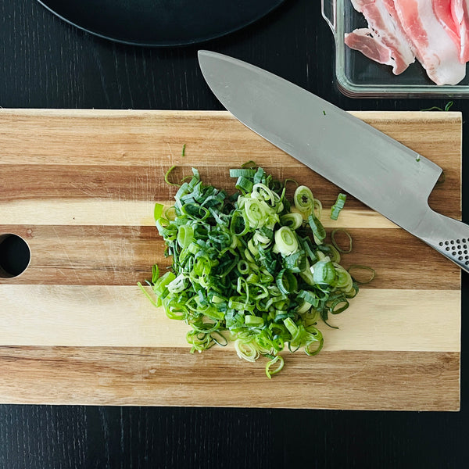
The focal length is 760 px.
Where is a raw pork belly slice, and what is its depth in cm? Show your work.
Location: (372, 48)
Edge pixels: (349, 33), (403, 70)
Apparent span = √((403 - 349)² + (70 - 33)²) = 65 px
Real span ≈ 5.0 cm
Distance = focal length × real span / apparent span = 760 × 5.0 / 65 = 58.5 cm
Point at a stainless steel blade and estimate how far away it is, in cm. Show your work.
Location: (325, 140)
Edge pixels: (198, 58), (426, 201)
Apparent span = √((426 - 198)² + (201 - 58)²) = 269 px
Real span ≈ 19.4 cm
Distance = focal length × real span / apparent span = 760 × 19.4 / 269 = 54.8 cm
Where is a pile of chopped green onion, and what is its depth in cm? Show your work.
Location: (249, 267)
Edge pixels: (155, 205), (323, 339)
Apparent span = √((323 - 155)² + (339 - 205)²) = 215 px
Real span ≈ 15.1 cm
Distance = focal length × real span / apparent span = 760 × 15.1 / 215 = 53.4 cm
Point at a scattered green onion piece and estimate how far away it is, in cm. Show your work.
Location: (304, 200)
Edge pixels: (301, 185), (307, 216)
Apparent span = √((307 - 301)² + (216 - 185)²) = 32 px
Real span ≈ 2.3 cm
Distance = focal length × real span / apparent span = 760 × 2.3 / 32 = 54.6 cm
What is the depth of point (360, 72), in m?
0.580
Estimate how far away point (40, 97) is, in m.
0.587
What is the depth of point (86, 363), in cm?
55.7
